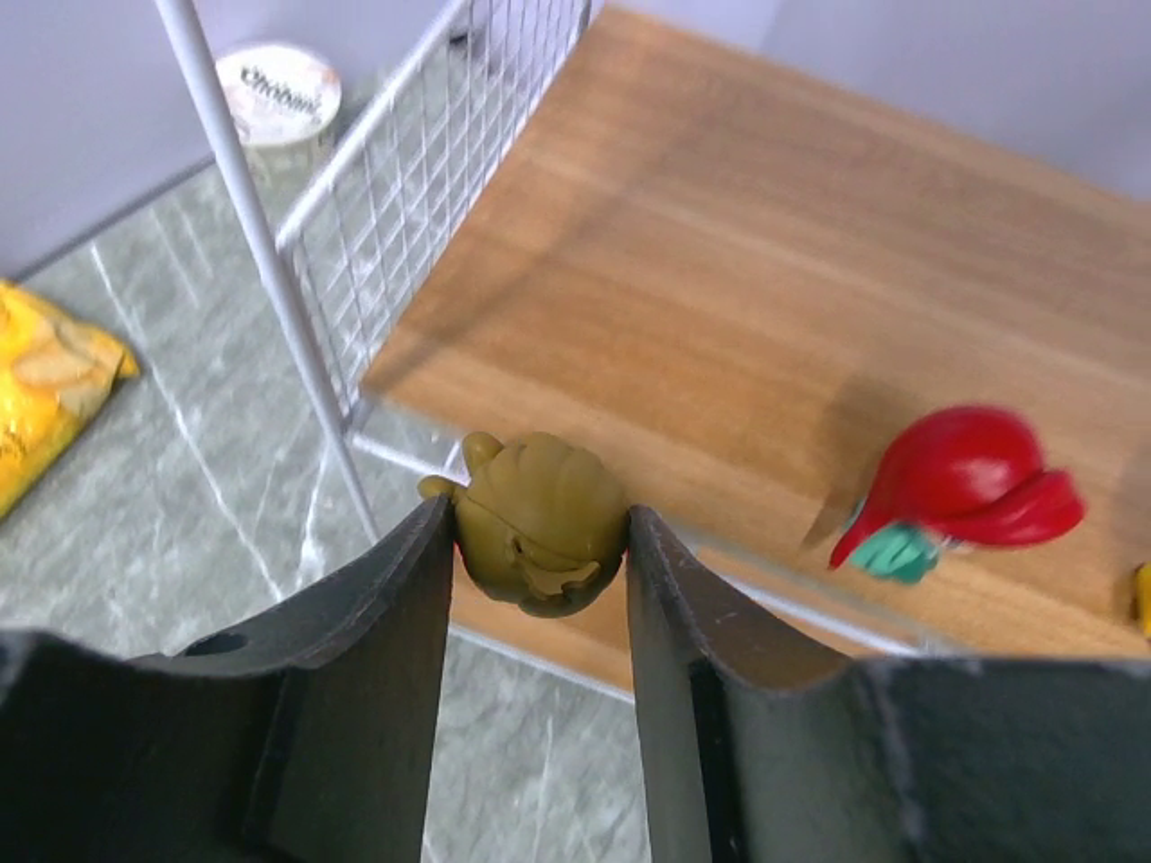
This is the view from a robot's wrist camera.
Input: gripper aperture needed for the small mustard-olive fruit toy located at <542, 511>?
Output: 1.7 inches
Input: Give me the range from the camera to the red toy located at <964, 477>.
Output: 5.8 inches
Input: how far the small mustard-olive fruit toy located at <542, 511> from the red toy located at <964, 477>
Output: 3.5 inches
